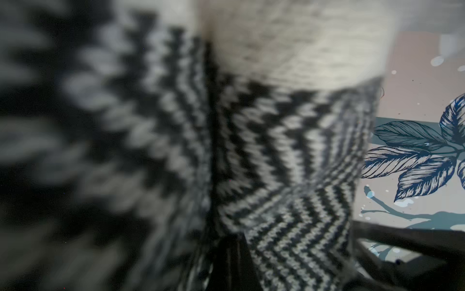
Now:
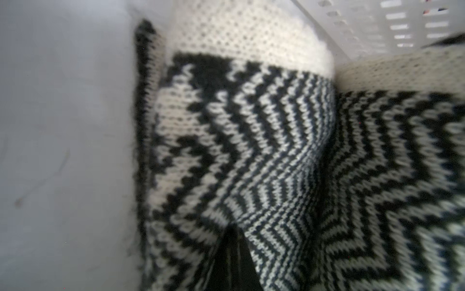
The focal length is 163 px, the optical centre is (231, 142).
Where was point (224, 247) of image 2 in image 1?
on the gripper
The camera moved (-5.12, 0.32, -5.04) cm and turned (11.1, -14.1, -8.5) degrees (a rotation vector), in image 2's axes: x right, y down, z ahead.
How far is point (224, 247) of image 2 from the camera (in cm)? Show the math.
In image 1: it moves with the camera, so can't triangulate
Estimated depth ≈ 7.4 cm
